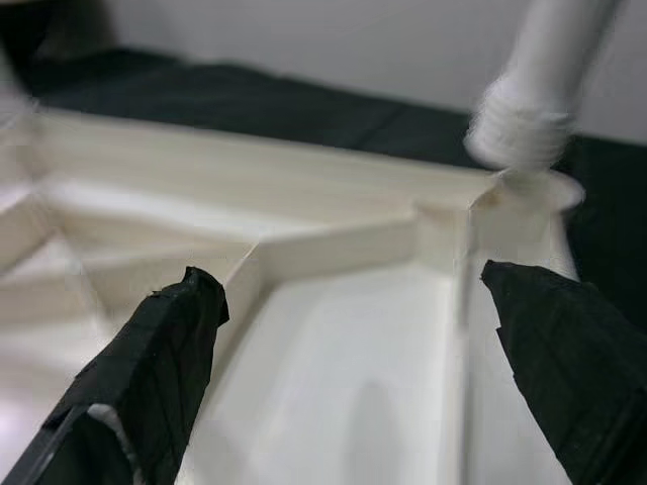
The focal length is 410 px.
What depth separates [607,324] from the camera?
0.07m

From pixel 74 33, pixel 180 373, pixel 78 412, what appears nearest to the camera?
pixel 78 412

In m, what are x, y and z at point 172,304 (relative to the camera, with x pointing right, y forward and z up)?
(-0.029, 0.078, -0.012)

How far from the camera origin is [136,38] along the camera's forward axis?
0.86 m

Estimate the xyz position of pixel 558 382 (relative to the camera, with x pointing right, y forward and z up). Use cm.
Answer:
(4.2, 7.5, -2.6)

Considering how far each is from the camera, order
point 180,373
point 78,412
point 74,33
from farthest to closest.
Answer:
point 74,33
point 180,373
point 78,412

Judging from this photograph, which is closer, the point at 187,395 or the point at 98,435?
the point at 98,435

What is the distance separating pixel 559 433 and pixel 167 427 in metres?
0.07

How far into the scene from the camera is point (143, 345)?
66 mm

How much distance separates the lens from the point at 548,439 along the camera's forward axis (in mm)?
77

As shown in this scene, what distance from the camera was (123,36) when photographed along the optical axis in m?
0.87

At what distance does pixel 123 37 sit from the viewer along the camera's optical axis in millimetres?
871

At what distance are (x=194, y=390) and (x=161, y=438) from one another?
1.5 cm

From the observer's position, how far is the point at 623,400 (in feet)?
0.20

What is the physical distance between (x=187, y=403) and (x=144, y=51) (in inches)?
37.69

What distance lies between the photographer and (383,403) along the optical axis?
18.4 centimetres

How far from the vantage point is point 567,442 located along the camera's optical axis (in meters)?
0.07

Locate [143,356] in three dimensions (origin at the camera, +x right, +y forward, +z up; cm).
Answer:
(-2.9, 6.5, -1.8)

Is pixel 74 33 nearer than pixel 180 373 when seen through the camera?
No

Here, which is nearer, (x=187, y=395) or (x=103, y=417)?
(x=103, y=417)

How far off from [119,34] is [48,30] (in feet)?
0.46
